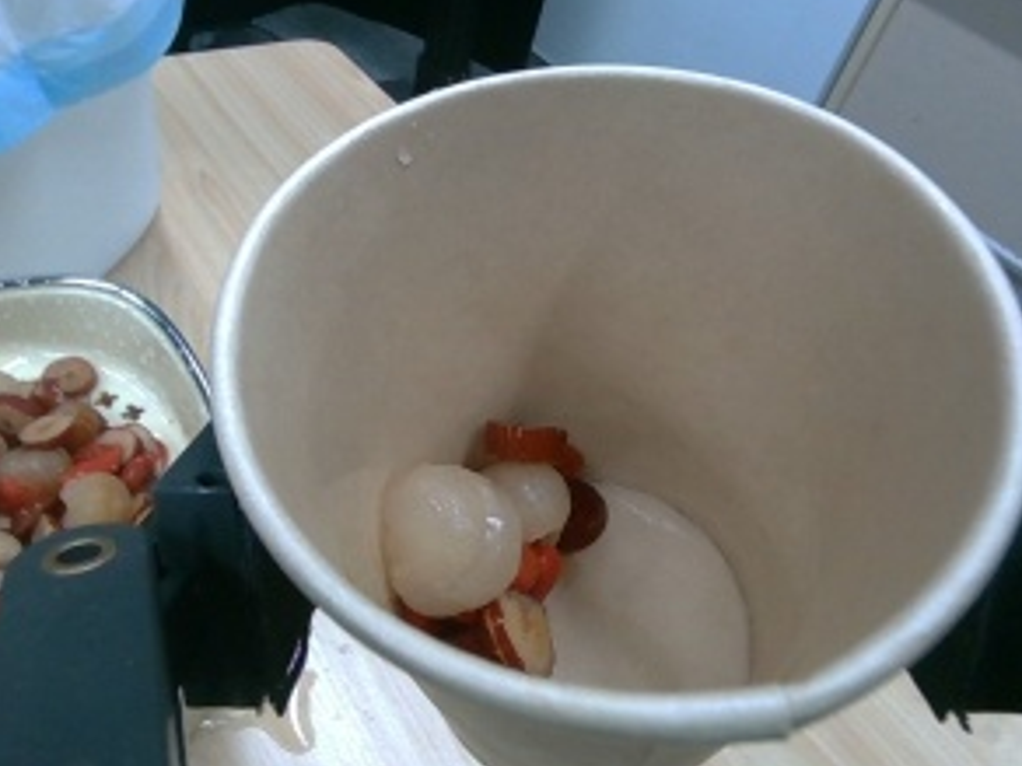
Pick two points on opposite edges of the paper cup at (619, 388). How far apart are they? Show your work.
Actual span ≈ 7.5 cm
Edge pixels: (357, 126), (901, 670)
Span in pixels = √((901 − 357)² + (670 − 126)²) = 769 px
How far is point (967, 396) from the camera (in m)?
0.071
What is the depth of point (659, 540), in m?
0.156
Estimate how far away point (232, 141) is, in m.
0.559
